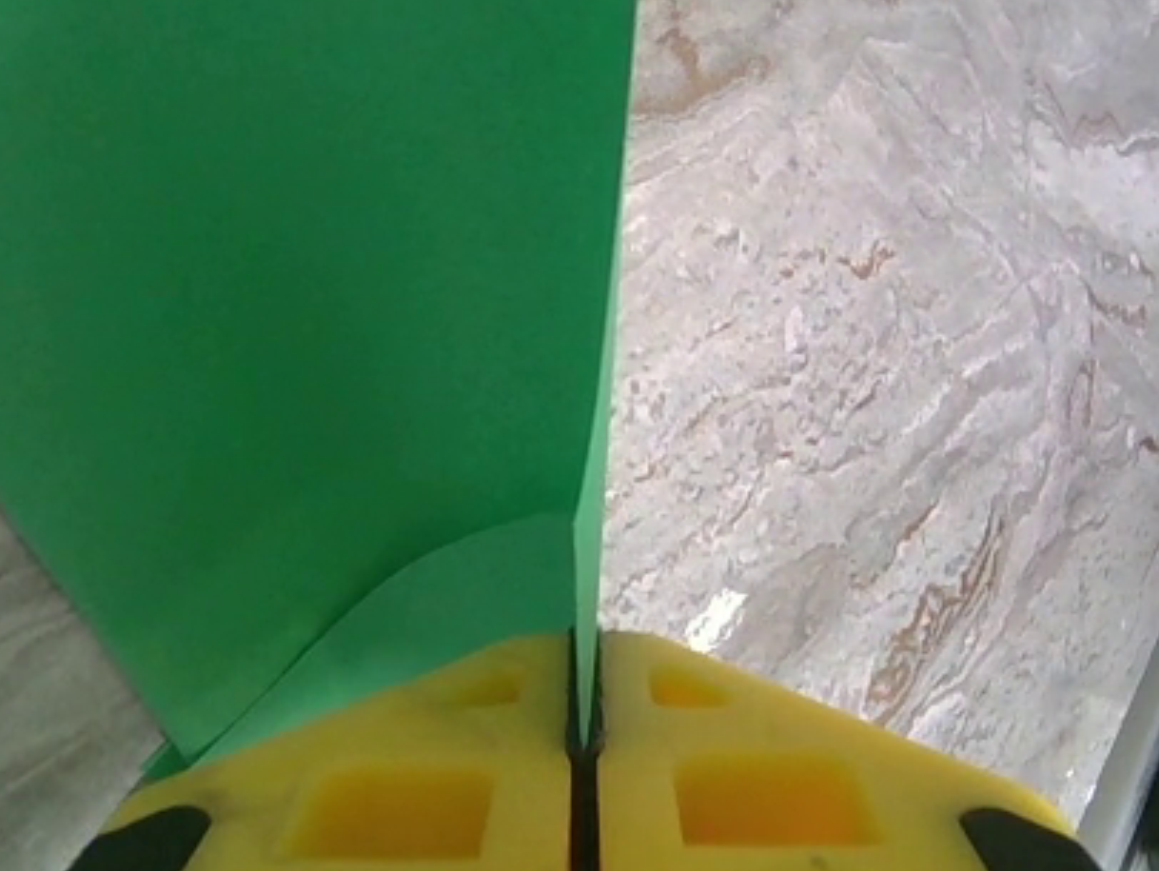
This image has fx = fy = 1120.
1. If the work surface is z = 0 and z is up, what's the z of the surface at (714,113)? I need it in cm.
0.0 cm
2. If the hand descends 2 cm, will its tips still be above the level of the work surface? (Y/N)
Y
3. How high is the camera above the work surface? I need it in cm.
9.8 cm
